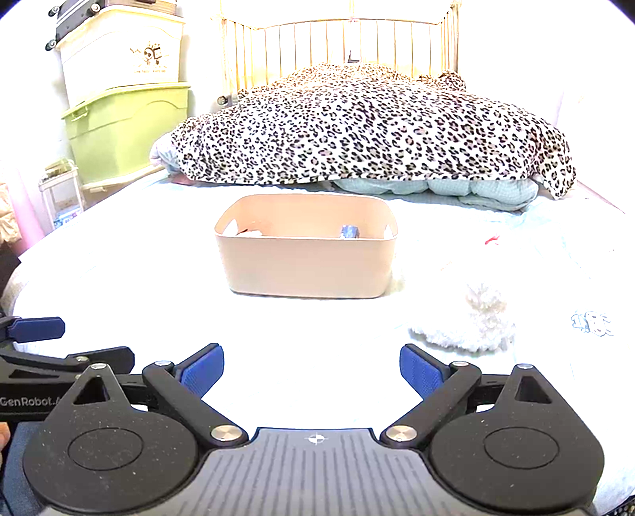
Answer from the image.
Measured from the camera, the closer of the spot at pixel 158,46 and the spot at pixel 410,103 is the spot at pixel 410,103.
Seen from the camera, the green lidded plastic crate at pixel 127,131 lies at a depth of 105.3cm.
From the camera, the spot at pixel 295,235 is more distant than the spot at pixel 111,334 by 22.8cm.
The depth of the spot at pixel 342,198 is 58.6cm.
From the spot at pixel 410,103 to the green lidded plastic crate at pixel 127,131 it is 121.6cm.
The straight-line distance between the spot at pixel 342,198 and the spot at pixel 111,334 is 50.4cm.
